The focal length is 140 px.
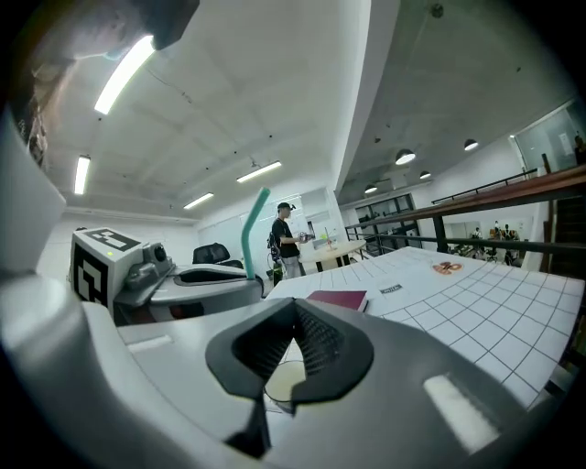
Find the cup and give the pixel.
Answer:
(286, 384)

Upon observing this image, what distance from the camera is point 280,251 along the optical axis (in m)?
2.036

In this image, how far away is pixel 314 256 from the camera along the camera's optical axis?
1.770 m

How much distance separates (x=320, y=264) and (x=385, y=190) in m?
5.198

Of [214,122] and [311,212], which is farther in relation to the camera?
[311,212]

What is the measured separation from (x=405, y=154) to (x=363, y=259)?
255.9cm

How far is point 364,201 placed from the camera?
553.0 centimetres

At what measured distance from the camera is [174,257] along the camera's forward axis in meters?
3.853

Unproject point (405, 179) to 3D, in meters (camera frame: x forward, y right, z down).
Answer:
(4.631, 4.535, -2.139)

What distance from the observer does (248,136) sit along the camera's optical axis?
2870 mm

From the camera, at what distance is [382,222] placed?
155.0 centimetres

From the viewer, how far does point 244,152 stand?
3366mm

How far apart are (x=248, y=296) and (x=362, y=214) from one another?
642.4 cm

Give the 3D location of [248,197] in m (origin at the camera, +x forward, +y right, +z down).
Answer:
(4.445, -1.565, -1.157)

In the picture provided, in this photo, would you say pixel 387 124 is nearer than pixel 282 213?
No

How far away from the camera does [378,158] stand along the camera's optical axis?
4.226 meters

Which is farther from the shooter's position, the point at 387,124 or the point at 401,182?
the point at 401,182

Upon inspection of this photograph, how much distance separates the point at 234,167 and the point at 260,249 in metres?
2.693
